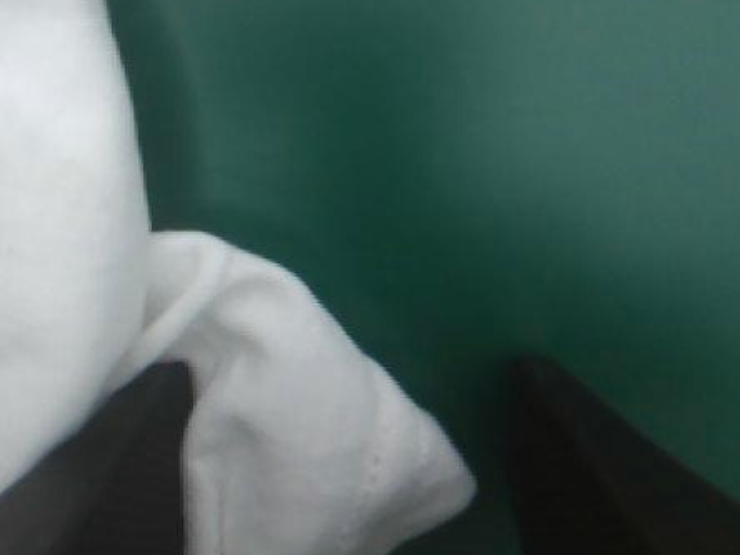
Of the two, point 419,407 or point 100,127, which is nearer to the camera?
point 100,127

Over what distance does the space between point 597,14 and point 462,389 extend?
0.191ft

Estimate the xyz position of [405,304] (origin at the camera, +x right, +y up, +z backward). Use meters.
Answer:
(0.005, -0.004, -0.125)

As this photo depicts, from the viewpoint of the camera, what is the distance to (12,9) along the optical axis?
99 mm

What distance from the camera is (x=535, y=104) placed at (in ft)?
0.382

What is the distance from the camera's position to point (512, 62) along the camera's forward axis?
115 millimetres

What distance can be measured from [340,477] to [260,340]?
21mm

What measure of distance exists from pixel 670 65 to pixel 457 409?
59mm

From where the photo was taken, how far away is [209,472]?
11.7cm

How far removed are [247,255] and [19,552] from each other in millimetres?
51

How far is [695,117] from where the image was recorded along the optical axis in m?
0.117

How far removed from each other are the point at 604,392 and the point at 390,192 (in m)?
0.045

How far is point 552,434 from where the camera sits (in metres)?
0.103

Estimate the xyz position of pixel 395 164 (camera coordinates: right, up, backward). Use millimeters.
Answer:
(4, 16, -119)

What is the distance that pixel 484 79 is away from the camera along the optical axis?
11.6 cm

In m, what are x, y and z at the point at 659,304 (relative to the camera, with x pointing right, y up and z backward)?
(0.042, -0.004, -0.125)

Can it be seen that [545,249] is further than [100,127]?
Yes

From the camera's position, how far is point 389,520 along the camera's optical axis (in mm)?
120

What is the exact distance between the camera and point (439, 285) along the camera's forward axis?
124 mm

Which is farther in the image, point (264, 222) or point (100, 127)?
point (264, 222)

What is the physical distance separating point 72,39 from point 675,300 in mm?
92
